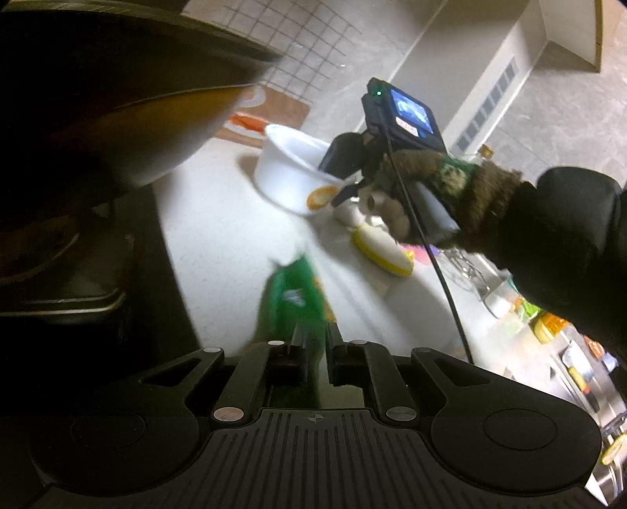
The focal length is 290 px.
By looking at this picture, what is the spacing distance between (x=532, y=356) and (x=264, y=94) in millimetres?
814

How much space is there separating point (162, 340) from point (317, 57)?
529 millimetres

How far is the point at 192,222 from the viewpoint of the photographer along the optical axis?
0.274 m

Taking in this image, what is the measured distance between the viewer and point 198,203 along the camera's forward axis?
30.3 cm

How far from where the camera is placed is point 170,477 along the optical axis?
3.7cm

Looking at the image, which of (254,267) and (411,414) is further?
(254,267)

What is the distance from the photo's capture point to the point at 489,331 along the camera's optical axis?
48.4 cm

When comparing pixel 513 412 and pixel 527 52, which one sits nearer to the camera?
pixel 513 412

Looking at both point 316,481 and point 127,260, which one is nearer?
point 316,481

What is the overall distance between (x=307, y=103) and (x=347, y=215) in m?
0.259

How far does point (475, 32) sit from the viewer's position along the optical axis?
419mm

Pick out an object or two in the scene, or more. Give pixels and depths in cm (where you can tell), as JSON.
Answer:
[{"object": "green wrapper", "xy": [296, 298]}, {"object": "small screen", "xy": [412, 112]}, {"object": "countertop", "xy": [220, 235], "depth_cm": 28.3}]

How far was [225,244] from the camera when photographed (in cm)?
27.7

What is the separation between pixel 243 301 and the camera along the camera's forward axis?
9.31 inches

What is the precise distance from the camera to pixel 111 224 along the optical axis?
198 millimetres

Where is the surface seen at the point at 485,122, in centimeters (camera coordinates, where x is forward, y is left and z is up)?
(55.1, -39.7, 32.1)

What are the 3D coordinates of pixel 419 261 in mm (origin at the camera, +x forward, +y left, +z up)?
(535, -197, -4)

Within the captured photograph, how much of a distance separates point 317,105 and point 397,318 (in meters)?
0.445
